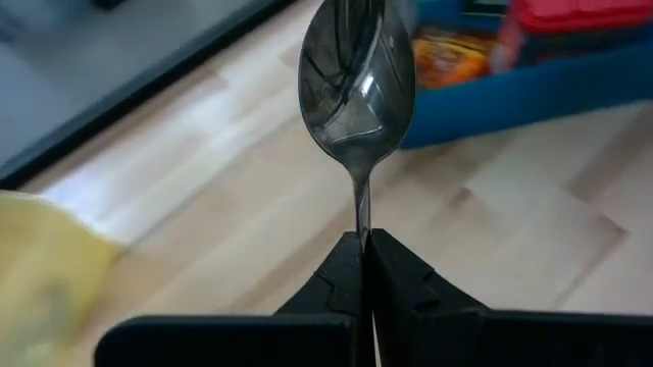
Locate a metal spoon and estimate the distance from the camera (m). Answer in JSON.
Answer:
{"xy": [356, 75], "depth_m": 0.111}

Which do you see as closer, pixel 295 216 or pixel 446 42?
pixel 295 216

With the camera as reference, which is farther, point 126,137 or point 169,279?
point 126,137

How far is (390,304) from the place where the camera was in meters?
0.07

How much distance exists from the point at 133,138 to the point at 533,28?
0.33 m

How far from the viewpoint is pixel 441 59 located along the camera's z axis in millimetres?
281

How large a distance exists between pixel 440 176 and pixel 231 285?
165mm

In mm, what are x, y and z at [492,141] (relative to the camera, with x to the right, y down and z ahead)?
(120, -34, 243)

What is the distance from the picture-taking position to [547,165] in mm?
227

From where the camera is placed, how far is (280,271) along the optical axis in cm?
22.4

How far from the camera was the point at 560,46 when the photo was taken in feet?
0.65

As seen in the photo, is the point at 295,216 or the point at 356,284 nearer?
the point at 356,284

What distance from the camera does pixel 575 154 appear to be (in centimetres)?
22.7

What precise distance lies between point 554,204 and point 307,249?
0.544ft

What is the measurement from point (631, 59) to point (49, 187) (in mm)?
456

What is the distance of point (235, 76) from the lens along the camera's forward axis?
0.32 m

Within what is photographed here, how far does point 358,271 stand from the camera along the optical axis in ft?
0.25

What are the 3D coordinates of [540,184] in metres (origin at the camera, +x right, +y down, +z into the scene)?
(0.143, -0.002, 0.222)
